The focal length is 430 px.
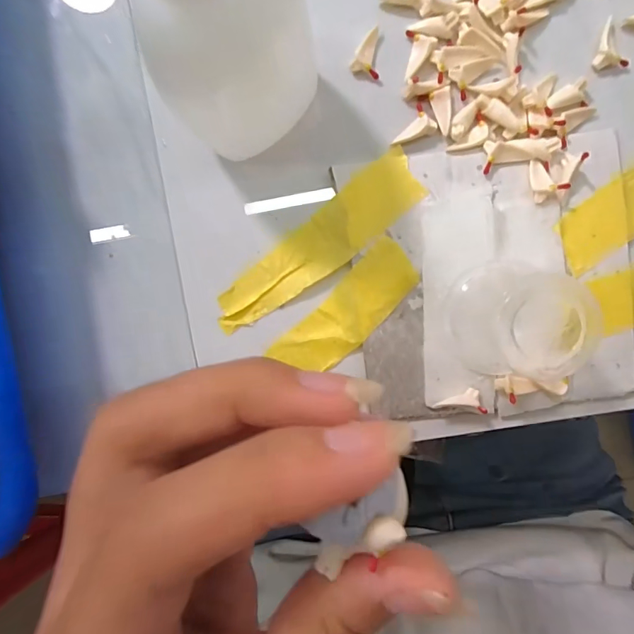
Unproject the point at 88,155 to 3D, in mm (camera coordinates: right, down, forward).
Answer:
(-81, -57, 154)

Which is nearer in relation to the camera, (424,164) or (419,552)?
(419,552)

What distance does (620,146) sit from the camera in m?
0.145

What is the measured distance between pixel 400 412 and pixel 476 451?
20.7cm

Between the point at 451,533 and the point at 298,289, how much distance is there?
0.733 feet

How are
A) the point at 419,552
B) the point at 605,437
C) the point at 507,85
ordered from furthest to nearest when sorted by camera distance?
1. the point at 605,437
2. the point at 507,85
3. the point at 419,552

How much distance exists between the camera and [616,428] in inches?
37.97

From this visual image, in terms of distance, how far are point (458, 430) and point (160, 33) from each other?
145mm

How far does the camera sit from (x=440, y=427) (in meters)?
0.155

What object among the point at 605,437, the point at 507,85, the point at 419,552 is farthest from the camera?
the point at 605,437

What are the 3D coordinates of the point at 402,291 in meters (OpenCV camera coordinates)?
(0.029, -0.009, 0.149)

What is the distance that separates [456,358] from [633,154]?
0.296ft

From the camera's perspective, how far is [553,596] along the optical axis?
0.242 m

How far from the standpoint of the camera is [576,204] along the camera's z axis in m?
0.145

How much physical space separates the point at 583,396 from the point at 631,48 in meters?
0.117

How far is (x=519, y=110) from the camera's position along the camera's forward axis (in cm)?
14.4

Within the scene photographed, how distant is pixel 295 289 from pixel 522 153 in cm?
8.7

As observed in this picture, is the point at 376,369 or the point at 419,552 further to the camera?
the point at 376,369

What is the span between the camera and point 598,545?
0.958ft

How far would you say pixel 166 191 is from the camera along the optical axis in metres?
0.153

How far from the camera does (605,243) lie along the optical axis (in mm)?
146

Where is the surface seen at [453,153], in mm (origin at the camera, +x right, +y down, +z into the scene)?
(46, -55, 147)
